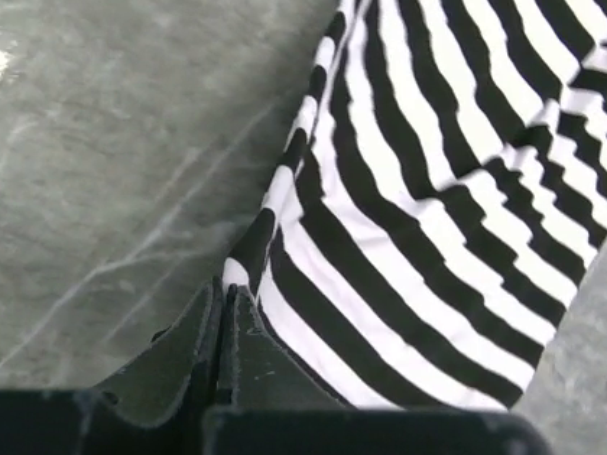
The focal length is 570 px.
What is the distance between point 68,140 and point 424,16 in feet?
0.719

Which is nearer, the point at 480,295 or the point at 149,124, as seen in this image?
the point at 149,124

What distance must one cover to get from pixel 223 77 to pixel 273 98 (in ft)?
0.103

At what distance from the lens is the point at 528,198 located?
1.345ft

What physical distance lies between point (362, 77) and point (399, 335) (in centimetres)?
16.4

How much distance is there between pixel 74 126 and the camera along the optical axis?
0.820 ft

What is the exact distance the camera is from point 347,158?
32.8 cm

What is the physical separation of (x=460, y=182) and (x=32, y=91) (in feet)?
0.851

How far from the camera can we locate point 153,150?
0.893 ft

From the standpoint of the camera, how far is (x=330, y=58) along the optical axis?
12.06 inches

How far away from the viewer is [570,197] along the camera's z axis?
43.6 centimetres

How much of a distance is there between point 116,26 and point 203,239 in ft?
0.367

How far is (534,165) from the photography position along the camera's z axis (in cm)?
40.3

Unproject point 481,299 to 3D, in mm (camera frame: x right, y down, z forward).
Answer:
(123, 50, 403)

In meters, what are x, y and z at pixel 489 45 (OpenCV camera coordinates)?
(0.118, -0.116, 0.371)

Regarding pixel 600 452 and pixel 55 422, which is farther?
pixel 600 452

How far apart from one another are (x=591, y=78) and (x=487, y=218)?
0.135m

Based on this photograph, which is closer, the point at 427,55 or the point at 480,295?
the point at 427,55

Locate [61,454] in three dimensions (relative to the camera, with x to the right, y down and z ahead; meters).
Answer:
(-0.014, 0.013, 0.031)

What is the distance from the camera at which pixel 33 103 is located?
0.239 meters

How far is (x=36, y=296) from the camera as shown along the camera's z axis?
252 mm

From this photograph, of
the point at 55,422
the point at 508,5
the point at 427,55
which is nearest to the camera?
the point at 55,422

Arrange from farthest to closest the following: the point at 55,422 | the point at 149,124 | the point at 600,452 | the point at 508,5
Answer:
the point at 600,452
the point at 508,5
the point at 149,124
the point at 55,422
